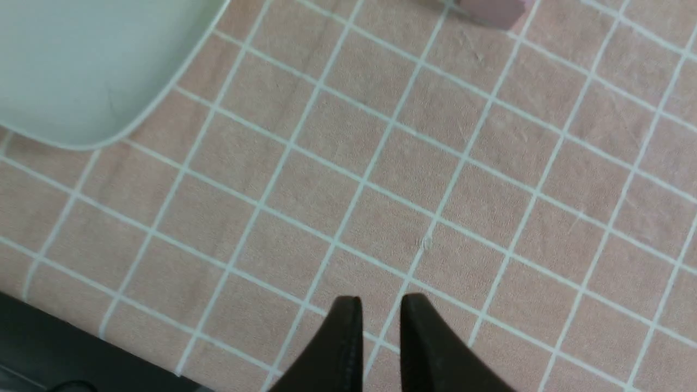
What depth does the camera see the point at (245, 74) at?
about 29.0 cm

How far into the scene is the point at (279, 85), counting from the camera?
about 29.0 cm

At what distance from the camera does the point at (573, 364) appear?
about 28.9 cm

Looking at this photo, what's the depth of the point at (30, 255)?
about 27.9 cm

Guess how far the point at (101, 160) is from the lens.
about 28.4 cm

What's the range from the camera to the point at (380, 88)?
about 29.3 cm

